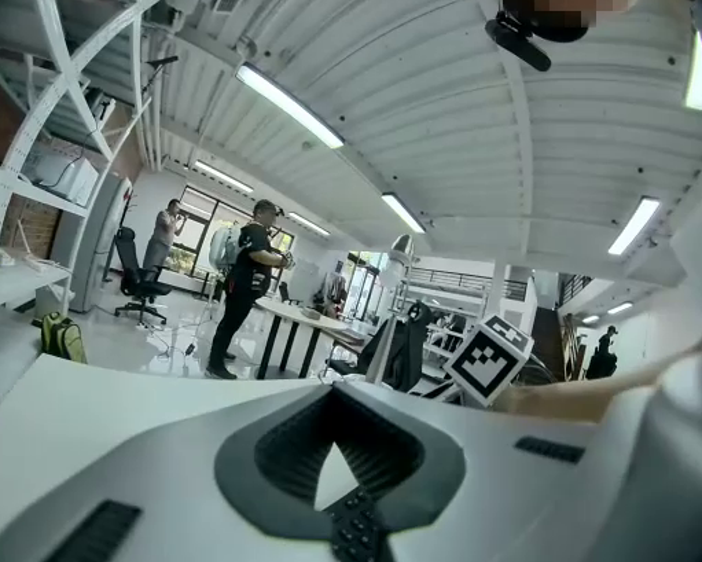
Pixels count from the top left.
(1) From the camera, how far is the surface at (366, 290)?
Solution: The surface at (366, 290) appears at a camera distance of 5034 mm.
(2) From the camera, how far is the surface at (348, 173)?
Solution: The surface at (348, 173) appears at a camera distance of 2960 mm.
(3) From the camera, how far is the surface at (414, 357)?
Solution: The surface at (414, 357) appears at a camera distance of 1300 mm.
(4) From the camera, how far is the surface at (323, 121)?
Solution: The surface at (323, 121) appears at a camera distance of 1671 mm.
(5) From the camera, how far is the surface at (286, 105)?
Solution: The surface at (286, 105) appears at a camera distance of 1463 mm.
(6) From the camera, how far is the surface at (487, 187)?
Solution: The surface at (487, 187) appears at a camera distance of 2344 mm.
